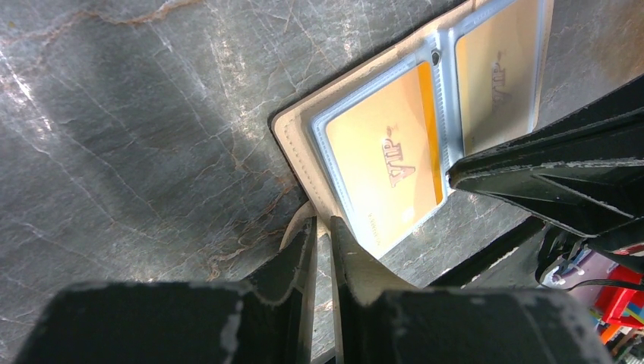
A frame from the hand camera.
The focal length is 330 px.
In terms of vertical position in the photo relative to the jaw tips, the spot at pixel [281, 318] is further down.
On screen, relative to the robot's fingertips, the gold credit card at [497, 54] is higher.
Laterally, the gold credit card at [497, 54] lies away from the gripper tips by 8.6 cm to the right.
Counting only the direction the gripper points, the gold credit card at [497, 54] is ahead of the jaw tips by 6.9 cm.
